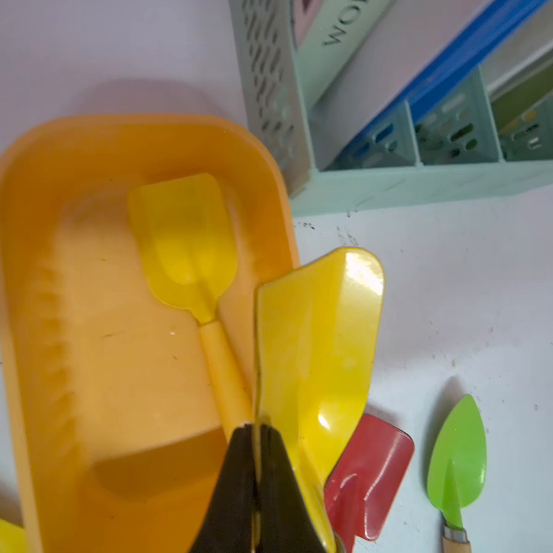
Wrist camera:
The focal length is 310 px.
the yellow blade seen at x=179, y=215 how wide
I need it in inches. about 2.6 in
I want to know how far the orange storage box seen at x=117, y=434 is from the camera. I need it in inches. about 8.4 in
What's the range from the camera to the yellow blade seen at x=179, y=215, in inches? about 8.4 in
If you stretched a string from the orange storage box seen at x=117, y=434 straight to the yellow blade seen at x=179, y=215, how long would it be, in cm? about 14.8 cm
